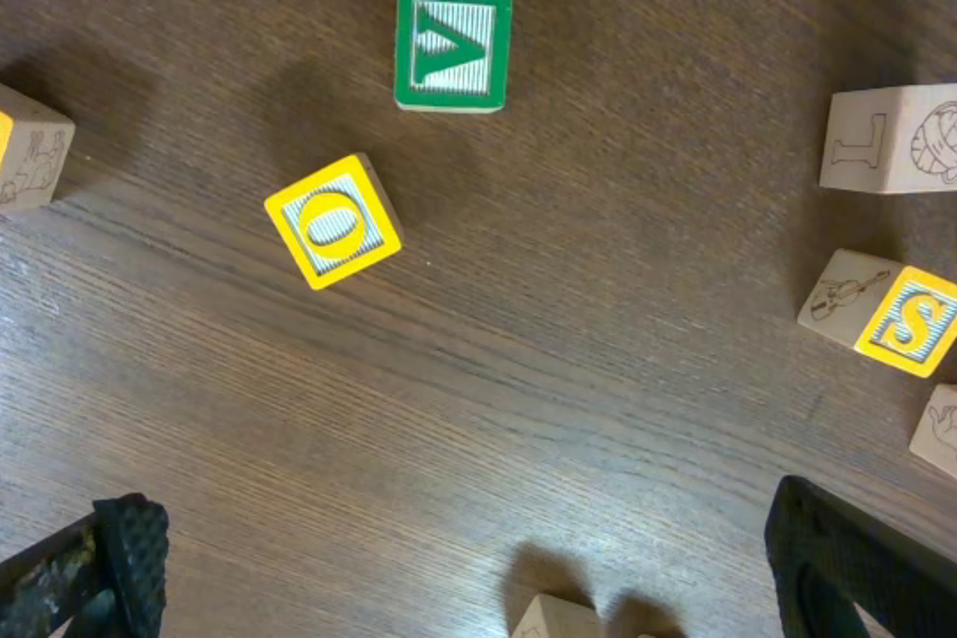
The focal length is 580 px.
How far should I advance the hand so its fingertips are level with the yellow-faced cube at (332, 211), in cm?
9.1 cm
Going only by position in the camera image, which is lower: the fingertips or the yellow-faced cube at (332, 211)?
the fingertips
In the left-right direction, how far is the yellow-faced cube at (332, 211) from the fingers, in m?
left 0.033 m
